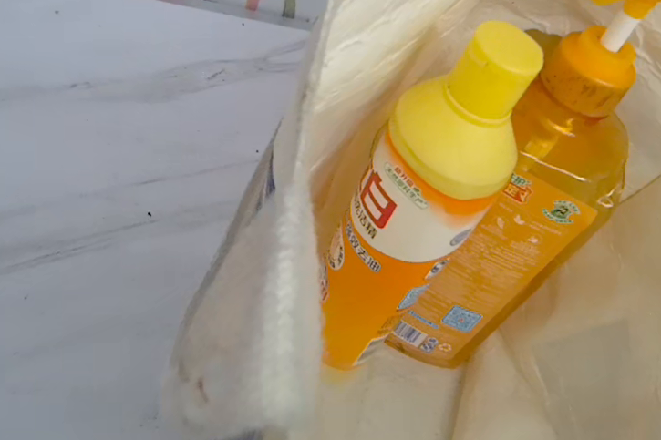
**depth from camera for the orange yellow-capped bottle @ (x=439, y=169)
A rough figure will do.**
24 centimeters or so.

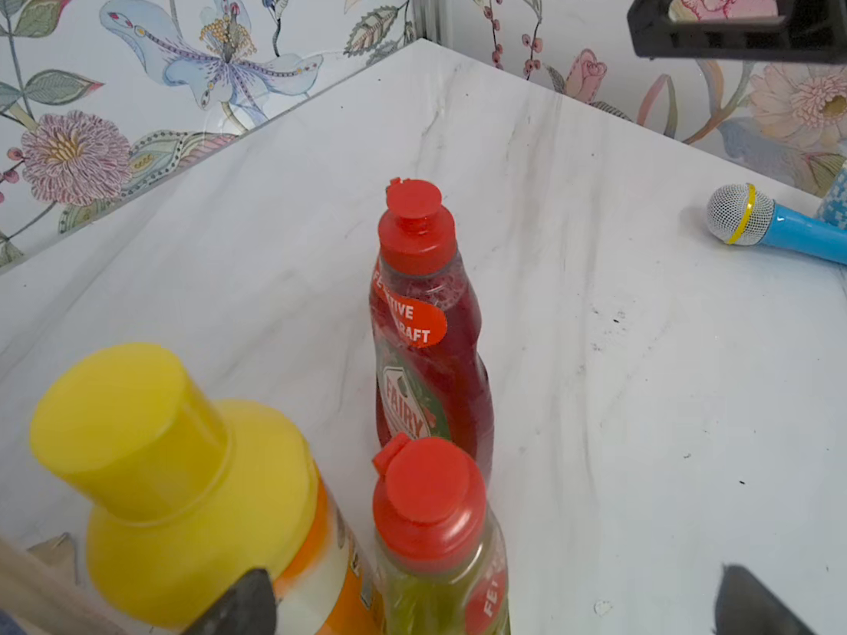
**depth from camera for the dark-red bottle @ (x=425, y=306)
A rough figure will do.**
20 centimeters or so.

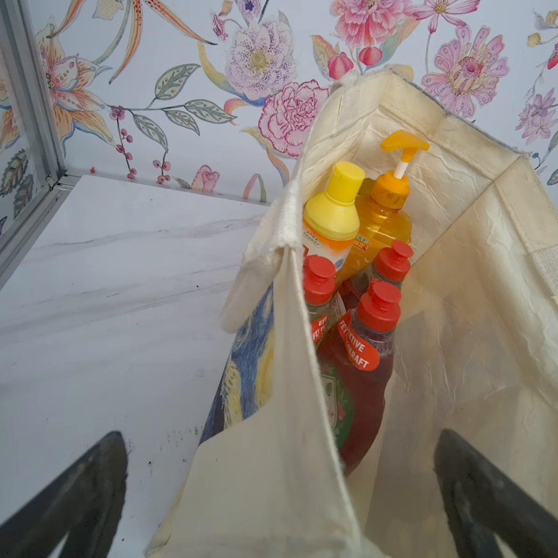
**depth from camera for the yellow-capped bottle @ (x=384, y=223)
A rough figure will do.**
32 centimeters or so.

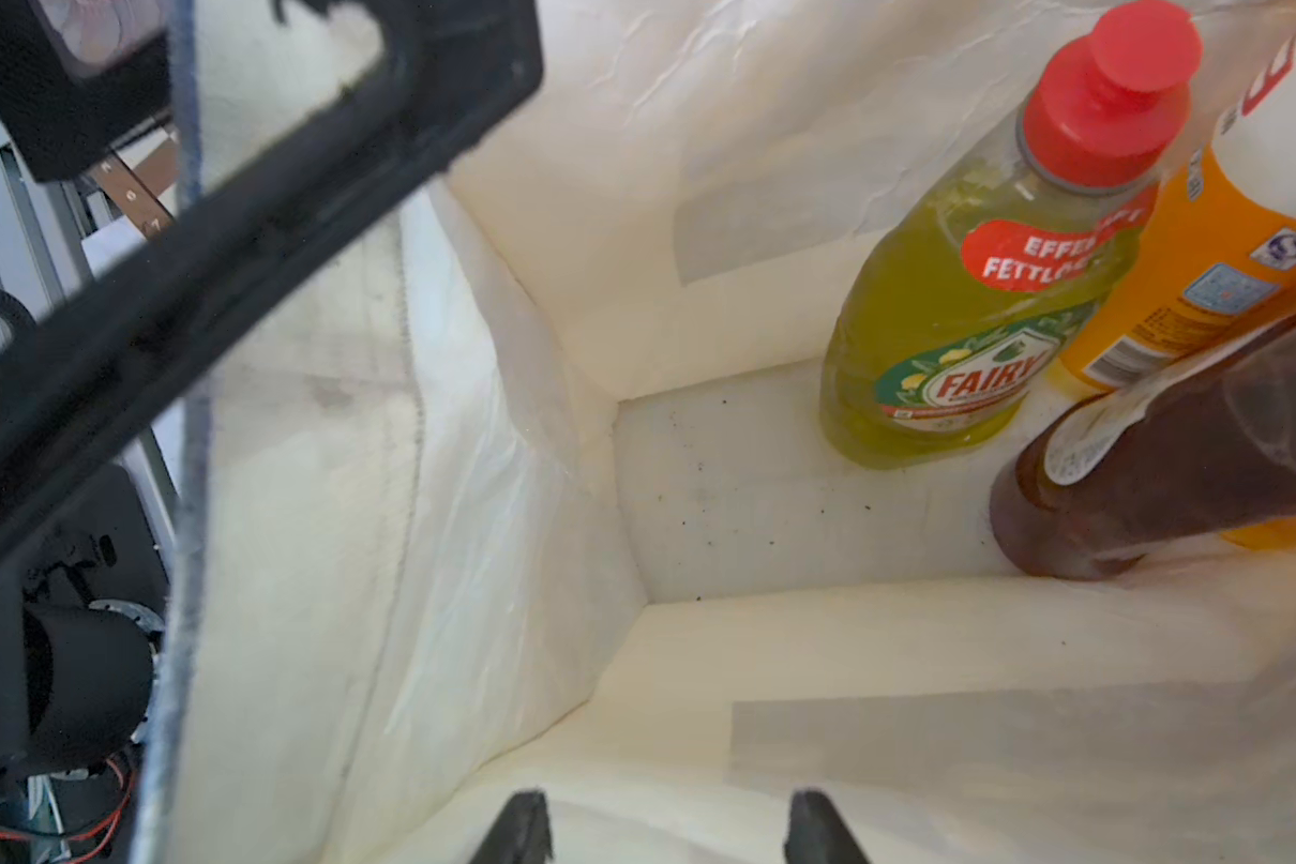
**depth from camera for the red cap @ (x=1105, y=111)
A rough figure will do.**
15 centimeters or so.

